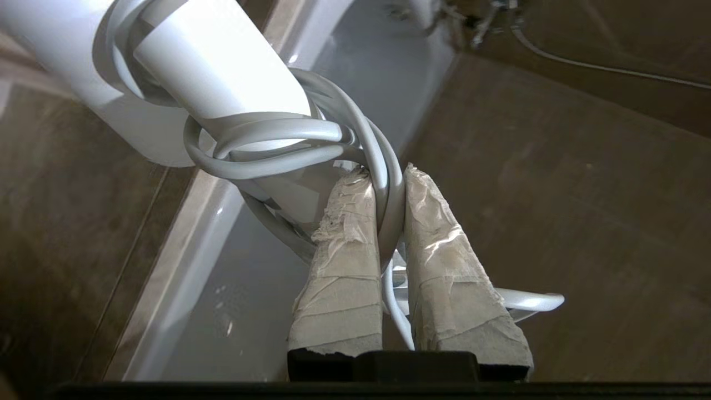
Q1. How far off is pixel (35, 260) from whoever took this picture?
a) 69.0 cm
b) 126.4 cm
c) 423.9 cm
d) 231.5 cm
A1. a)

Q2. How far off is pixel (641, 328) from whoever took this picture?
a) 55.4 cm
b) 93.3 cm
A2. b)

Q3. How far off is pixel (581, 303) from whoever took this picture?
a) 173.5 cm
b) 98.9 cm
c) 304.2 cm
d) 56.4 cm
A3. b)

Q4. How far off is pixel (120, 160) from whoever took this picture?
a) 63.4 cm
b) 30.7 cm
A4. a)

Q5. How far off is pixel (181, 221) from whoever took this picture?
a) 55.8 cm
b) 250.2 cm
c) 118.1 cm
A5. a)

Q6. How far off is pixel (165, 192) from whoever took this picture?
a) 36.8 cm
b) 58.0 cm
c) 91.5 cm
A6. b)

